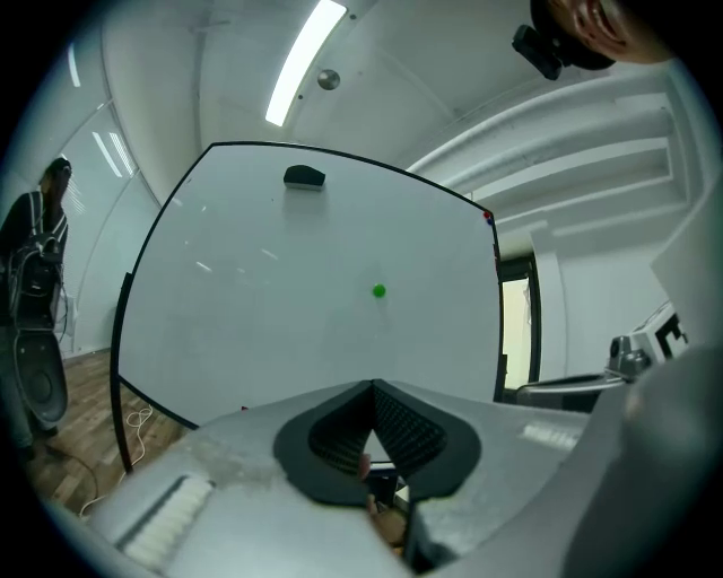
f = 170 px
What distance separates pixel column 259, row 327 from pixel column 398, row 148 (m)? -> 2.082 meters
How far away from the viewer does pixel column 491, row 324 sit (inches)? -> 18.5 inches
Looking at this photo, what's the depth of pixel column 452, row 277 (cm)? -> 46.9 centimeters
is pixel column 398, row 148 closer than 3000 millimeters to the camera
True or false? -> True
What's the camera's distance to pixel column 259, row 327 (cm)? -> 33.2 centimeters
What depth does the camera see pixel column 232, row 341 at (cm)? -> 31.1 centimeters
